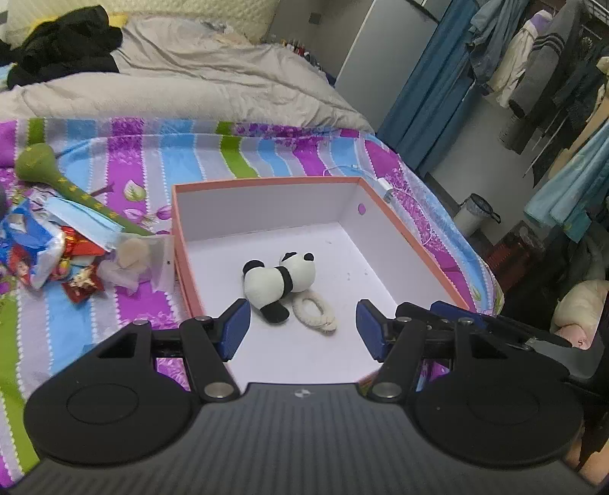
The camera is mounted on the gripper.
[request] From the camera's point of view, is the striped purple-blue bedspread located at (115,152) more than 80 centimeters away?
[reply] nope
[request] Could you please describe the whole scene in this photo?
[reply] A black gripper reaches in from the bottom of the photo towards a shallow open box on a colourful striped cloth, with a black-and-white panda toy and a cream-coloured ring inside the box. Several colourful packets and a green item with a rounded end lie on the left. Behind them is a bed with rumpled beige bedding, and clothes hang on the right.
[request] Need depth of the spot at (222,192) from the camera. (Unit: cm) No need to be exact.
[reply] It's about 39 centimeters away.
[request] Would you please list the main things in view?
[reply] Panda toy, cream ring, open box, striped cloth, colourful packets, green item, bed, hanging clothes, black gripper
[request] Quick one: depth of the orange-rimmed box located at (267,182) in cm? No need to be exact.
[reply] It's 42 centimeters away.
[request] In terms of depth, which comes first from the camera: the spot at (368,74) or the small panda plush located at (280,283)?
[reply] the small panda plush located at (280,283)
